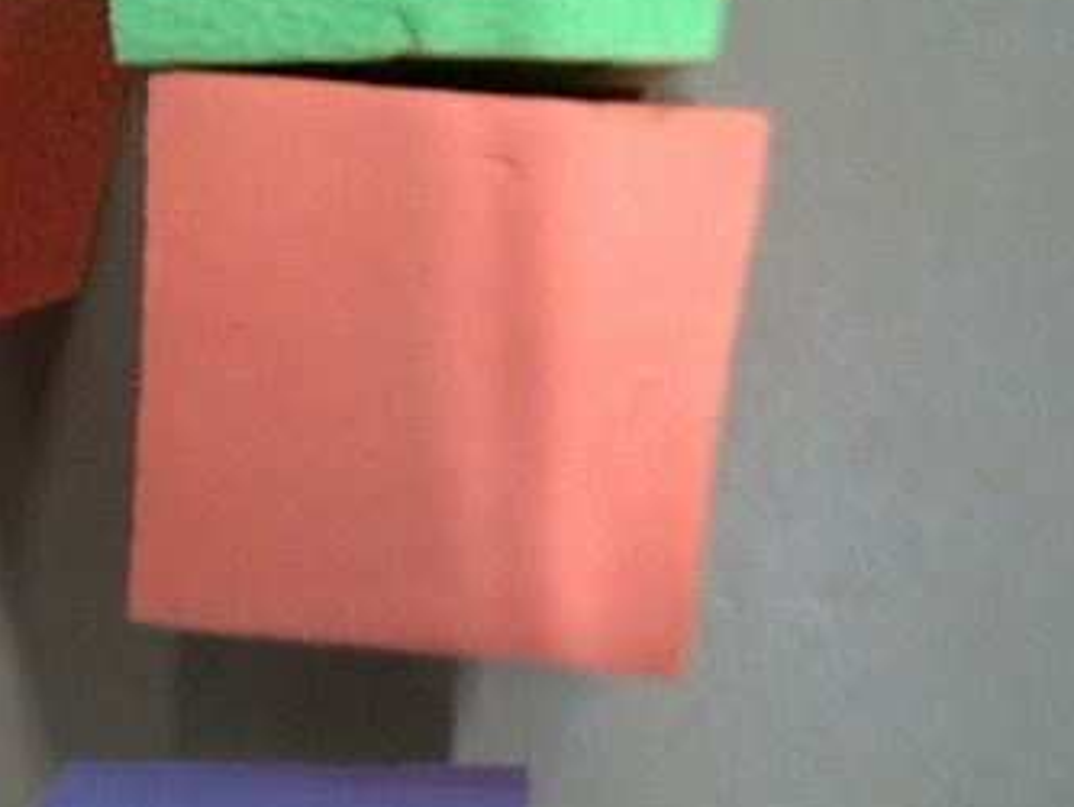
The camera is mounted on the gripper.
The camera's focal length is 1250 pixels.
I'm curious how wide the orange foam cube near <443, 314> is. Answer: 0.059 m
